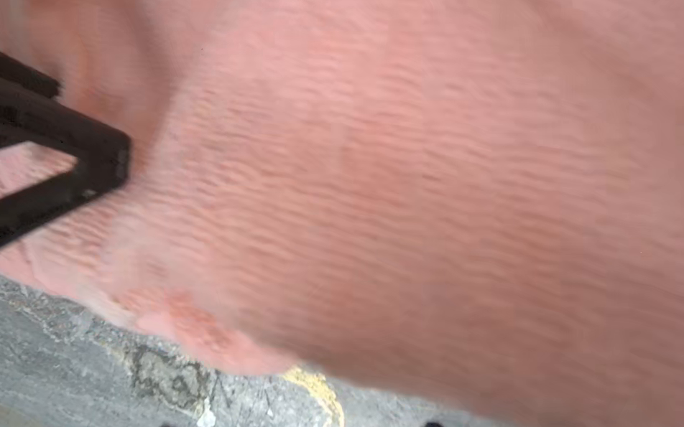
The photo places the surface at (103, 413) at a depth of 18.4 centimeters.
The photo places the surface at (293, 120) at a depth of 10.7 centimeters.
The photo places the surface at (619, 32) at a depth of 11.7 centimeters.
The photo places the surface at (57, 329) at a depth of 18.7 centimeters.
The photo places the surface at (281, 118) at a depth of 10.7 centimeters.
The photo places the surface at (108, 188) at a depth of 12.8 centimeters.
